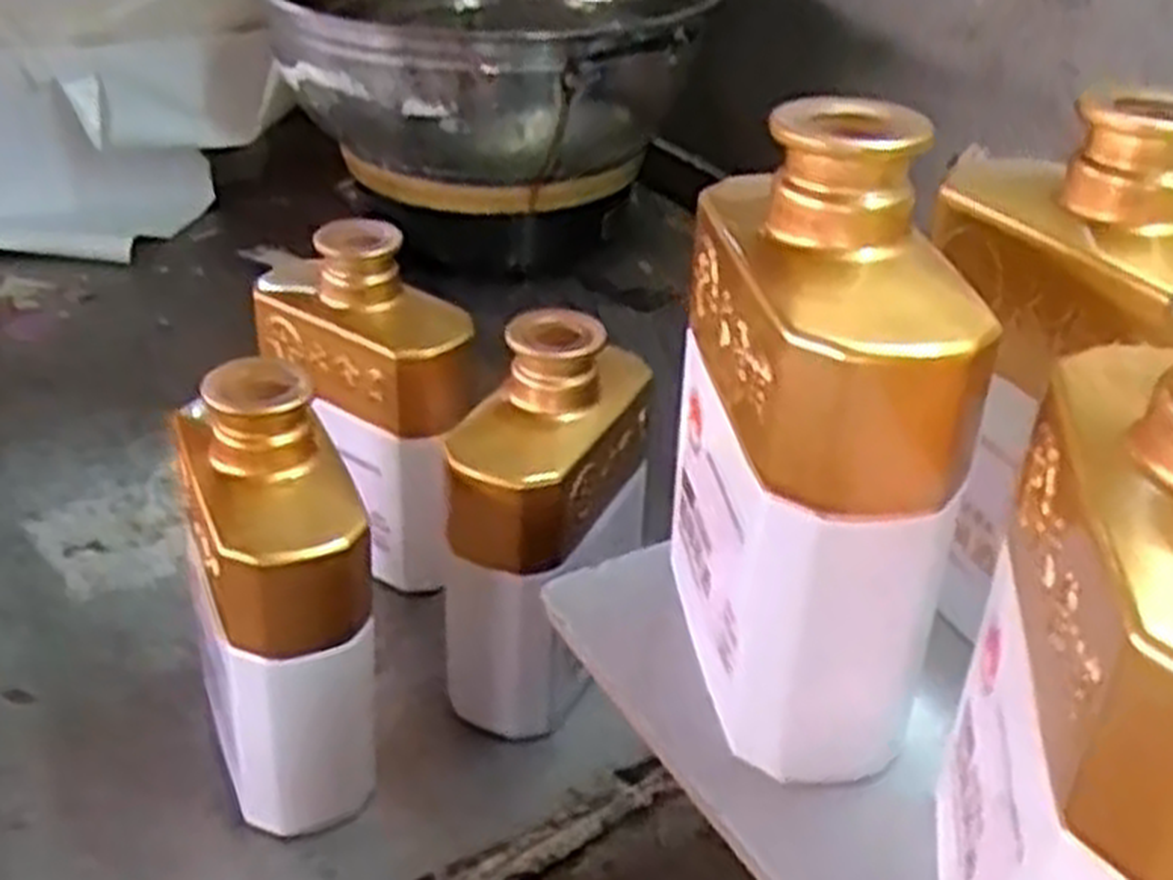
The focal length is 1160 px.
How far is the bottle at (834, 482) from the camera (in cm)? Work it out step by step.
Edges: (861, 98), (804, 783)
True size ≈ 18.5 cm
Size in pixels = √((861 - 804)² + (783 - 98)²) = 687 px
Depth = focal length · true size / size in pixels = 1160 · 18.5 / 687 = 31.2 cm
